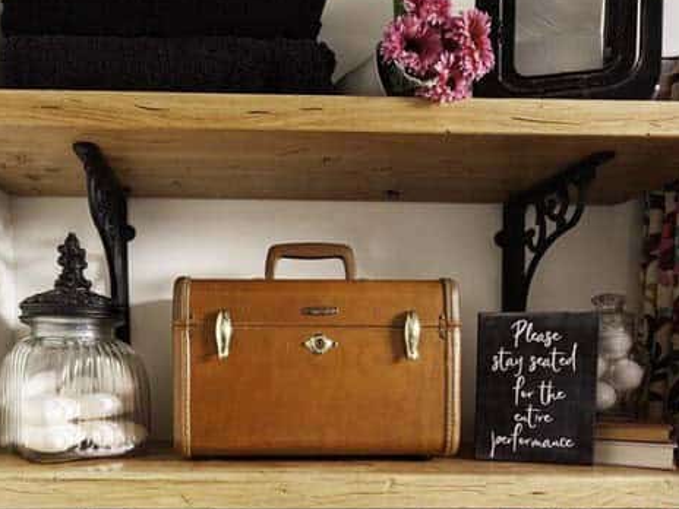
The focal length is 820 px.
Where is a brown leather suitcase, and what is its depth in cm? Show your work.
Location: (315, 363)
Opposite edges: (174, 363), (458, 366)
Size in pixels = √((458 − 174)² + (366 − 363)²) = 284 px
True size ≈ 32.2 cm
Depth = focal length × true size / size in pixels = 820 × 32.2 / 284 = 93.0 cm
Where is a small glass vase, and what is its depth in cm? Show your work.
Location: (619, 360)
Opposite edges: (612, 293), (625, 417)
Size in pixels = √((625 − 612)² + (417 − 293)²) = 125 px
True size ≈ 15.5 cm
Depth = focal length × true size / size in pixels = 820 × 15.5 / 125 = 101.7 cm
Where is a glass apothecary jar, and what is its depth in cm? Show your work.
Location: (72, 375)
Opposite edges: (69, 234), (75, 457)
Size in pixels = √((75 − 69)² + (457 − 234)²) = 223 px
True size ≈ 25.6 cm
Depth = focal length × true size / size in pixels = 820 × 25.6 / 223 = 94.1 cm
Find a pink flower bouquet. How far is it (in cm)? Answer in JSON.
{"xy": [433, 43], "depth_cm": 86.0}
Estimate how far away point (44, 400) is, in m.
0.918
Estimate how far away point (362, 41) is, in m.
1.151
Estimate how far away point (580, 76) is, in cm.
93.9
